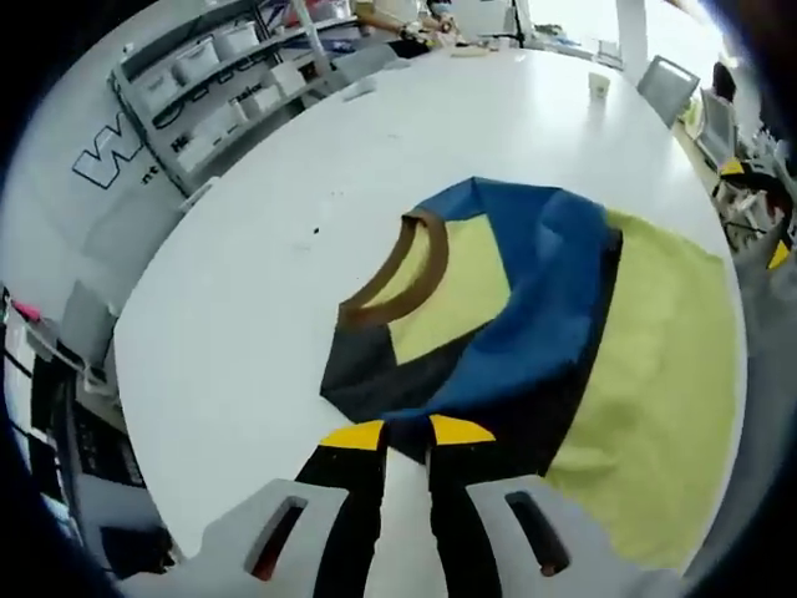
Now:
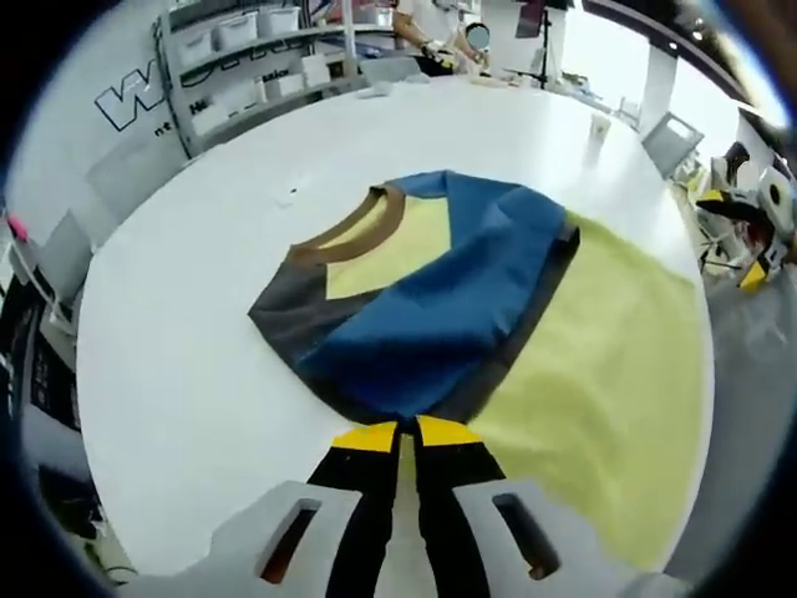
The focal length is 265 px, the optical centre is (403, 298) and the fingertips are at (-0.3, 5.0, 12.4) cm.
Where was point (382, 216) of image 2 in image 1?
[429, 253]
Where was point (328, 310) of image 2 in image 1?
[403, 377]
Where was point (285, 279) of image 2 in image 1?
[347, 348]
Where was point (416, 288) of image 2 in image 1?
[490, 343]
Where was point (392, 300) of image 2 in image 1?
[471, 364]
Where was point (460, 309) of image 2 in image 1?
[532, 355]
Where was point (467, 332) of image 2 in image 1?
[542, 378]
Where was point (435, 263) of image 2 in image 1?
[503, 312]
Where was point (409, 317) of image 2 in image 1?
[487, 375]
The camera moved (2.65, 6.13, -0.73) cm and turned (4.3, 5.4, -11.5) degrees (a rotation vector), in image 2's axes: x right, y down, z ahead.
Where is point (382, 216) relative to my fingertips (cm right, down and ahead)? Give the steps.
Match in image 1: (429, 253)
Lens distortion: small
With the camera's turn undone = (429, 253) rotated by (-4.3, -5.4, 11.5) degrees = (410, 277)
Shift in y = 277 - 216 = 61 px
Pixels from centre = 277 - 298 = -21 px
Depth = (focal length * move down - pixels from centre * move ahead) / shift = (265 * 6.13 - (-21) * (-0.73)) / 61 = (1624.45 - 15.33) / 61 = 1609.12 / 61 = 26.4 cm
Right of the camera: about -2.1 cm
Down from the camera: about -8.6 cm
Offset = (right, down, depth) - fingertips = (-2.1, -8.6, 26.4) - (-0.3, 5.0, 12.4) = (-1.8, -13.6, 14.0) cm
Would the fingertips close on that exact spot? no
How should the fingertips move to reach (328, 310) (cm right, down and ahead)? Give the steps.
Match in image 1: (403, 377)
Lens distortion: small
With the camera's turn undone = (403, 377) rotated by (-4.3, -5.4, 11.5) degrees = (359, 396)
Shift in y = 396 - 310 = 86 px
Pixels from centre = 396 - 298 = 98 px
Depth = (focal length * move down - pixels from centre * move ahead) / shift = (265 * 6.13 - 98 * (-0.73)) / 86 = (1624.45 - (-71.54)) / 86 = 1695.99 / 86 = 19.7 cm
Right of the camera = (x - centre x) * depth / focal length = (328 - 403) * 19.7 / 265 = -5.6 cm
Down from the camera = (y - centre y) * depth / focal length = (310 - 298) * 19.7 / 265 = 0.9 cm
Offset = (right, down, depth) - fingertips = (-5.6, 0.9, 19.7) - (-0.3, 5.0, 12.4) = (-5.3, -4.1, 7.3) cm
Would the fingertips close on that exact spot? no
